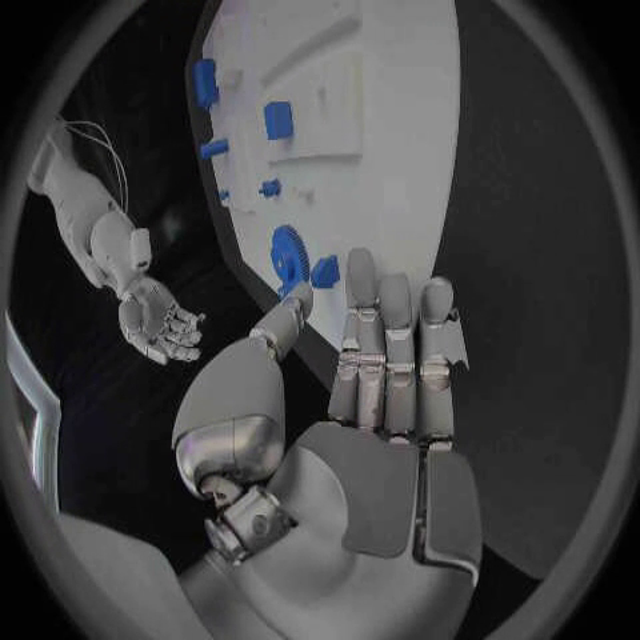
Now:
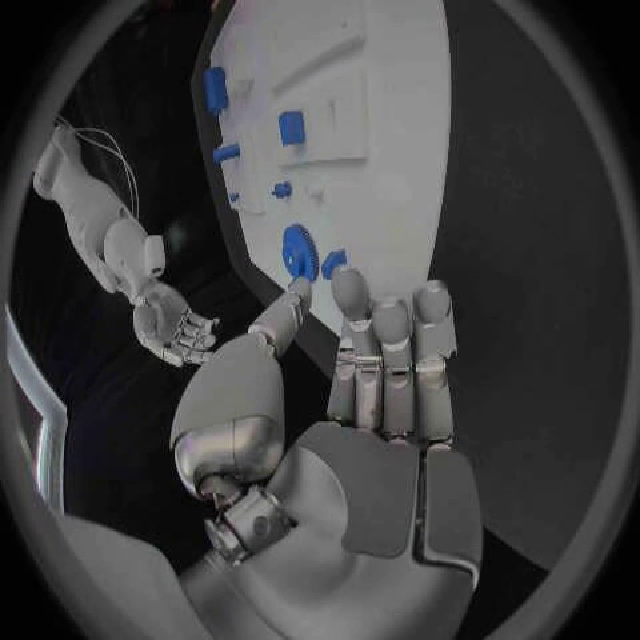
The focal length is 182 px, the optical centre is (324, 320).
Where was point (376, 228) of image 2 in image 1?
[370, 234]
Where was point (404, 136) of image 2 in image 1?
[405, 131]
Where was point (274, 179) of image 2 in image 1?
[262, 176]
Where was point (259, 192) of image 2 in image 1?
[248, 190]
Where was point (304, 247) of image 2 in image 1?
[294, 250]
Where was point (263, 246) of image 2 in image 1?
[252, 246]
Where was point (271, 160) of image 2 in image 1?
[260, 156]
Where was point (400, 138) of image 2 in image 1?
[400, 133]
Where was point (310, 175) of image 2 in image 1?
[299, 172]
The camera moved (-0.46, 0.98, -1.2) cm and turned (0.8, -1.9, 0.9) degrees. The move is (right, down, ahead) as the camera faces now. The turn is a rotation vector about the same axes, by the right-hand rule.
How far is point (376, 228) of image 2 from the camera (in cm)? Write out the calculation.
Match in image 1: (370, 234)
Lens distortion: too large to triangulate
Depth by eye ≈ 13.1 cm
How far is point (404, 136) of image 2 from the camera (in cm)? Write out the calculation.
Match in image 1: (405, 131)
Lens distortion: too large to triangulate
Depth by eye ≈ 8.1 cm
